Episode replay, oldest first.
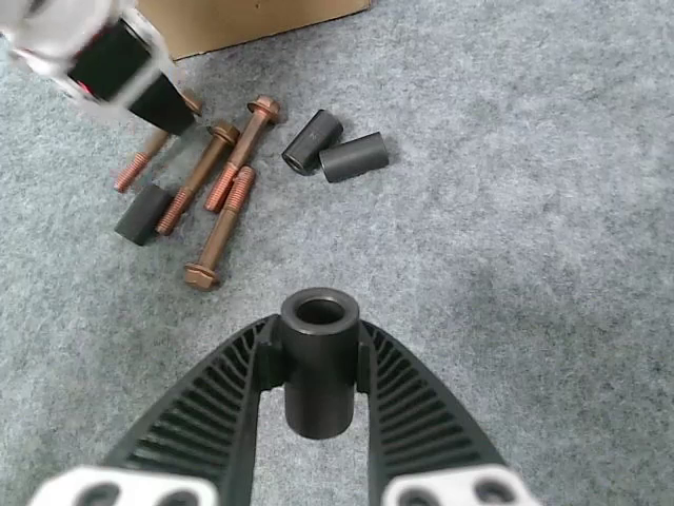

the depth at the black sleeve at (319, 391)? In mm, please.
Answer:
121 mm
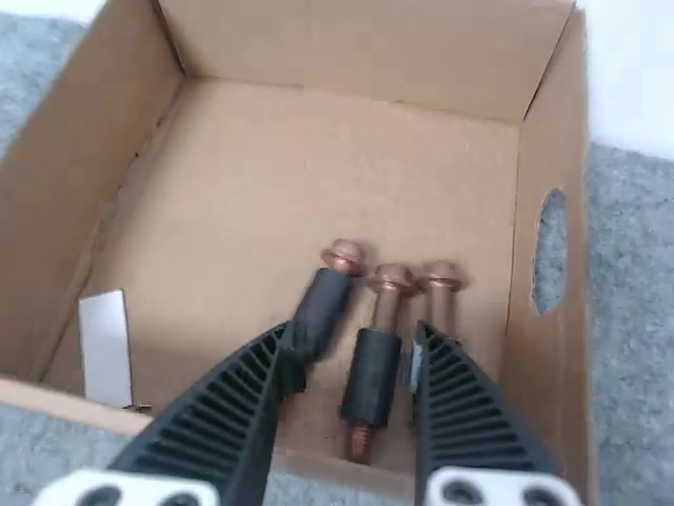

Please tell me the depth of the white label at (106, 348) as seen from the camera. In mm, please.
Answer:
193 mm
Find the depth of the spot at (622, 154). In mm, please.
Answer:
236 mm
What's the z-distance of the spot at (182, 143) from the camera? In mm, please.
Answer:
235 mm
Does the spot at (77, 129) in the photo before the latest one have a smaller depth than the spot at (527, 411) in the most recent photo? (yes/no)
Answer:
No
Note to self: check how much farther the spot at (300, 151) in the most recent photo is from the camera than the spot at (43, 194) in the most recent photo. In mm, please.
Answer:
56 mm
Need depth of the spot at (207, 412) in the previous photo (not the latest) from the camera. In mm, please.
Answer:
91 mm
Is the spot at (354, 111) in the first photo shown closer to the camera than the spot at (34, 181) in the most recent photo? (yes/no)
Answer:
No
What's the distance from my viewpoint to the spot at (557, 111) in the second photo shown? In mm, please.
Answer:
192 mm
